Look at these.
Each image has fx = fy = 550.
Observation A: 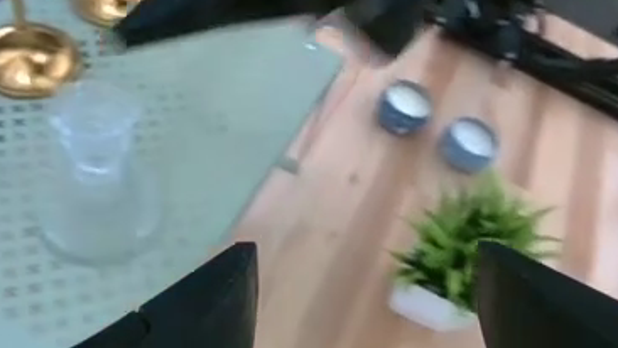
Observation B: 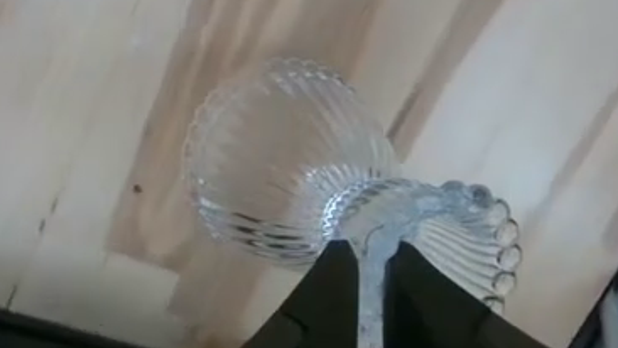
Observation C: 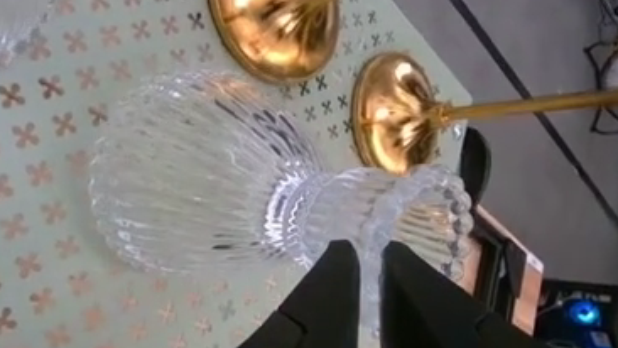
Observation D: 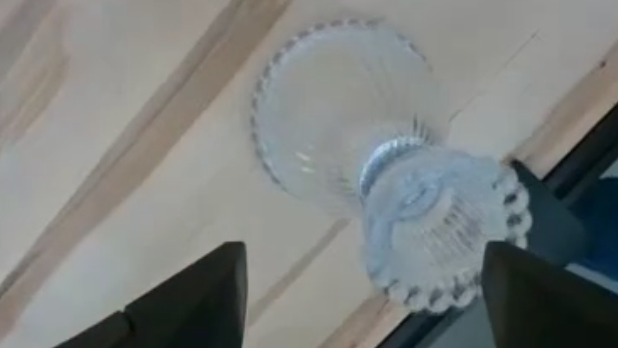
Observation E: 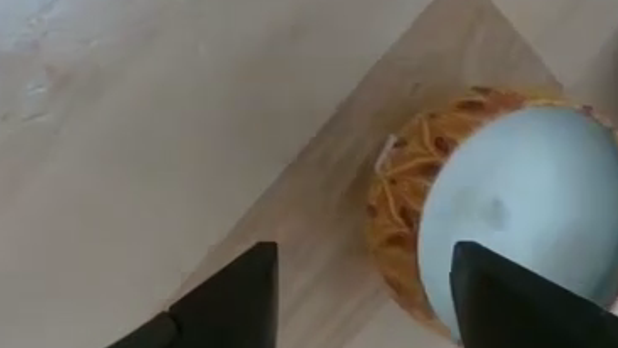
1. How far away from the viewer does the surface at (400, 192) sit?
approx. 11.7 cm
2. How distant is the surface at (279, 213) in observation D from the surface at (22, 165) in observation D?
approx. 9.2 cm
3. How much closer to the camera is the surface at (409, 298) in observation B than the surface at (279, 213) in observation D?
13.6 cm
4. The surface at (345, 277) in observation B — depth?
approx. 8.7 cm
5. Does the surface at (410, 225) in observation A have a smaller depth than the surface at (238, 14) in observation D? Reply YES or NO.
NO
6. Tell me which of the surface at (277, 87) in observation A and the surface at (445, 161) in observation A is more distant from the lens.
the surface at (445, 161) in observation A
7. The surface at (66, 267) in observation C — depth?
approx. 16.2 cm
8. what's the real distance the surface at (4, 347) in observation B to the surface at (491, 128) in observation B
approx. 18.5 cm
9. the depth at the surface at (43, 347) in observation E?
approx. 13.3 cm
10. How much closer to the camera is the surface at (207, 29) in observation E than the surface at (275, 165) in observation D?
7.6 cm
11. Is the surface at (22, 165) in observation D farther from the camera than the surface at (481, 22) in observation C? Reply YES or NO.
NO
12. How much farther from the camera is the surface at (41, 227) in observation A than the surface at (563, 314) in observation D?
22.7 cm
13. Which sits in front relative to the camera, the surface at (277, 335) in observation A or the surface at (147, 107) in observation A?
the surface at (147, 107) in observation A
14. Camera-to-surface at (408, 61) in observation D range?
approx. 19.9 cm
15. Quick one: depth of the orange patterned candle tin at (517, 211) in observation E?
approx. 12.1 cm
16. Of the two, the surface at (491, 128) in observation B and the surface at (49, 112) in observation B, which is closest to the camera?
the surface at (49, 112) in observation B
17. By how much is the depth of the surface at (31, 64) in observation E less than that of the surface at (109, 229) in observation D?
8.0 cm
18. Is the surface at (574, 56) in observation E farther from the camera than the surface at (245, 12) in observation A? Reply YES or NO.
NO
